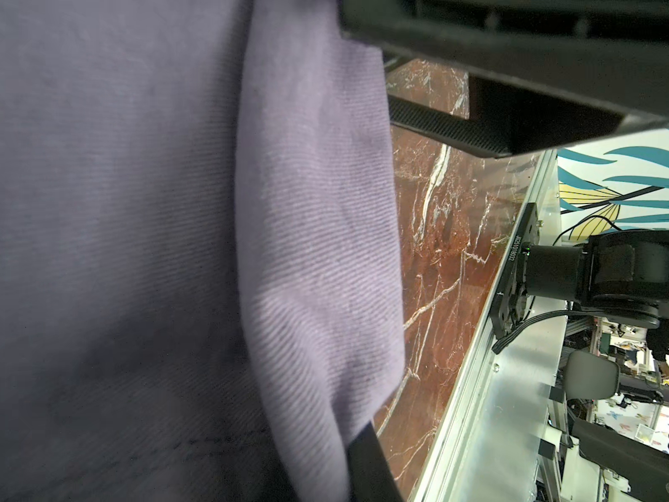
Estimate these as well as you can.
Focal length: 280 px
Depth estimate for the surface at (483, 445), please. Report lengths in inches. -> 13.7 inches
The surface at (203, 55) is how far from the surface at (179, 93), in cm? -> 1.1 centimetres
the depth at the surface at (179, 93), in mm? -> 68 millimetres
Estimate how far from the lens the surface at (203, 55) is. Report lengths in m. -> 0.069 metres
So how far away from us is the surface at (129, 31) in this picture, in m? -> 0.061 metres
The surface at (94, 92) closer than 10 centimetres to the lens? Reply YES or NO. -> YES
